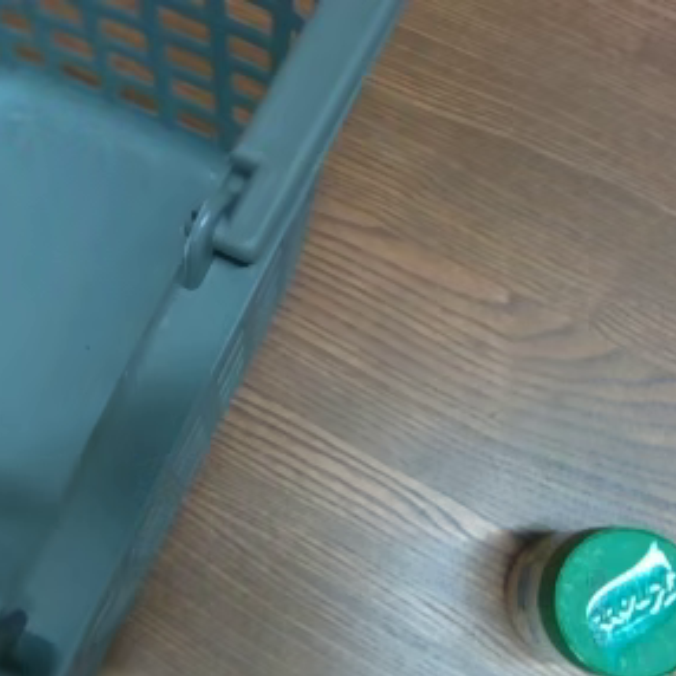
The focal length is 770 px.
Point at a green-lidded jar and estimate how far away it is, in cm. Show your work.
Pixel: (603, 582)
Edges: (606, 528), (606, 674)
Apparent size = 674 − 528 = 146 px
True size ≈ 6.1 cm
Distance = focal length × true size / apparent size = 770 × 6.1 / 146 = 32.2 cm
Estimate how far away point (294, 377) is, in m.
0.433
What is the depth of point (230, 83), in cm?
36.3
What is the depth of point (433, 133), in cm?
45.8
